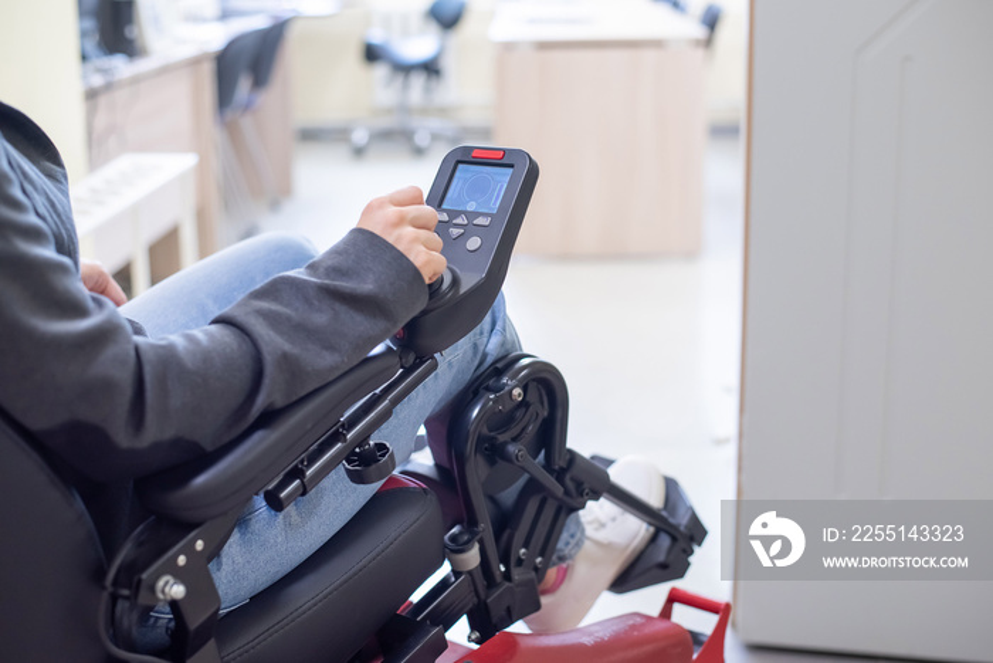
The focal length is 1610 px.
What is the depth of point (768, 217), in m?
1.863
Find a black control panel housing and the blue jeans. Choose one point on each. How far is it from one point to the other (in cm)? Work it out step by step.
Black control panel housing: pixel (471, 240), depth ~ 148.8 cm
Blue jeans: pixel (334, 494), depth ~ 146.9 cm
Offset across the image ~ 26.4 cm
Depth offset = 148.8 - 146.9 = 1.9 cm
Total distance = sqrt(offset across the image**2 + depth offset**2) = sqrt(26.4**2 + 1.9**2) = 26.5 cm
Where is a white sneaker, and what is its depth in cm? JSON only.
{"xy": [600, 548], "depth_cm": 184.8}
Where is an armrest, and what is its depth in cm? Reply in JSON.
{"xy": [261, 447], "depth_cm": 131.1}
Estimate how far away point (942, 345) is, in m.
1.859
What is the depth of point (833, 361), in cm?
188.7
